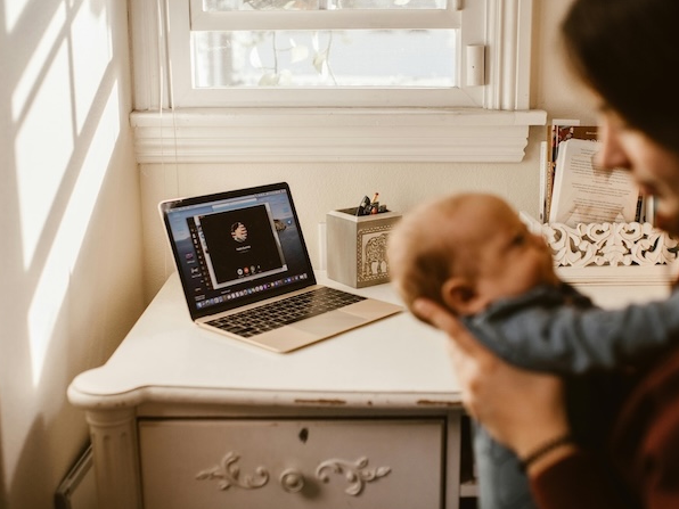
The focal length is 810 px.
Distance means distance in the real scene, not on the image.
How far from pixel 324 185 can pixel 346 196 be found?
0.06 metres

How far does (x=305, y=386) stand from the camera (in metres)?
1.20

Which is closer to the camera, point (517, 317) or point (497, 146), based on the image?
point (517, 317)

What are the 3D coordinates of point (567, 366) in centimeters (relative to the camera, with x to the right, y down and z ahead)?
(22, 11, 79)

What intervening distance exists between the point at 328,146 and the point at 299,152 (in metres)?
0.07

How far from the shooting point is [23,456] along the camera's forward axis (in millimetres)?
1252

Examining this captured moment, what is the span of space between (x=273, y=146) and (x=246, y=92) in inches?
5.6

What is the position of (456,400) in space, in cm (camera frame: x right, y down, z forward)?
(17, 21, 116)

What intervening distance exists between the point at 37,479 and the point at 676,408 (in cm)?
102

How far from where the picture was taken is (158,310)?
1571 millimetres

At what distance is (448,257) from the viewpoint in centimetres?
96

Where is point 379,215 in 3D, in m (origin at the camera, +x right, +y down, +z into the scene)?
(0.08, -0.08, 1.66)

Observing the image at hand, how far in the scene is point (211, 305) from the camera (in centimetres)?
152

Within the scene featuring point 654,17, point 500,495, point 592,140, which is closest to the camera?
point 654,17

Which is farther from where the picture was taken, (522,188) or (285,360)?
(522,188)

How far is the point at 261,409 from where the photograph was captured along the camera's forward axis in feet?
4.05

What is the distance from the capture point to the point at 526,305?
869 millimetres

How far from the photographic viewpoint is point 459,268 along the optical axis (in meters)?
0.96

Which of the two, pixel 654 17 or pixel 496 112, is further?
pixel 496 112

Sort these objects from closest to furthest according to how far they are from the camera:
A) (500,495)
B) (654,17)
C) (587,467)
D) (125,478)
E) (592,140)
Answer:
(654,17), (587,467), (500,495), (125,478), (592,140)

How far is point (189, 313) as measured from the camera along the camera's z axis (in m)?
1.50

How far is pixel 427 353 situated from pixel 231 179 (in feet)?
2.39

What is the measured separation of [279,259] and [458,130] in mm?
491
